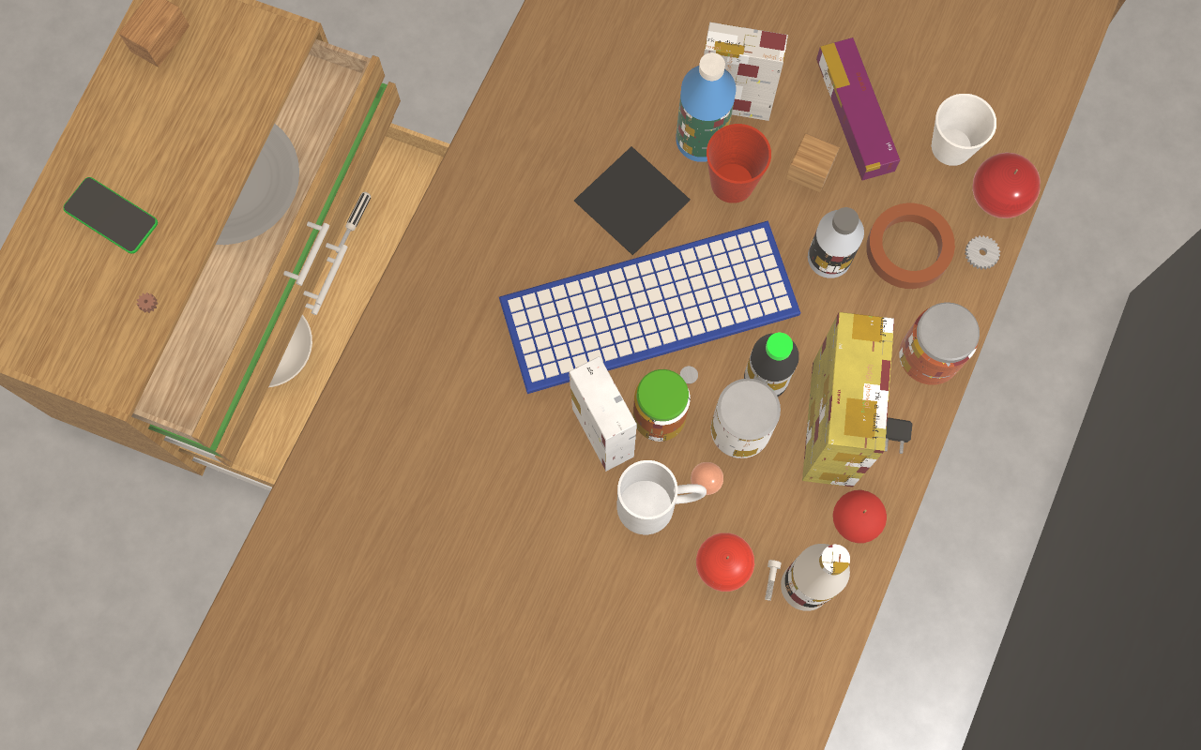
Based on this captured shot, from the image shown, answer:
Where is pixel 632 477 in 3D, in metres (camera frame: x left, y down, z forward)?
(-0.039, 0.123, 1.688)

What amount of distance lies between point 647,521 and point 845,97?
0.62 metres

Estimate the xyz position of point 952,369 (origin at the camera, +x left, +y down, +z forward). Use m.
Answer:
(-0.423, -0.006, 1.695)

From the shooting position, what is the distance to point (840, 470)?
164.7 centimetres

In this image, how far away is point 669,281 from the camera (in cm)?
178.3

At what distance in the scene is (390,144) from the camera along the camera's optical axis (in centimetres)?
272.6

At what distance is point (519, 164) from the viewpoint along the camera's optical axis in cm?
184.5

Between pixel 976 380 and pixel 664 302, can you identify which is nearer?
pixel 664 302

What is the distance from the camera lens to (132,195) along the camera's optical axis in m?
2.34

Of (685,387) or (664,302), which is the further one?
(664,302)

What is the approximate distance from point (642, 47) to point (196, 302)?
3.066ft

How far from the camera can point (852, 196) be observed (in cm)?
183.1

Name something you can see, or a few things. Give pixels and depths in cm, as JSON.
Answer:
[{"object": "box", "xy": [750, 65], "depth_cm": 172.6}, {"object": "can", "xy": [745, 418], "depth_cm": 164.0}]

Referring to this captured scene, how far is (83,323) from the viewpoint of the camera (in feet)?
7.47

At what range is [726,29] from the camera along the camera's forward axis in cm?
171.6

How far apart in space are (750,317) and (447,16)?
1.41m

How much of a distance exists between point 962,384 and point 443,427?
0.65 metres

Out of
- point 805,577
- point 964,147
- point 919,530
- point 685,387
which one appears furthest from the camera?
point 919,530
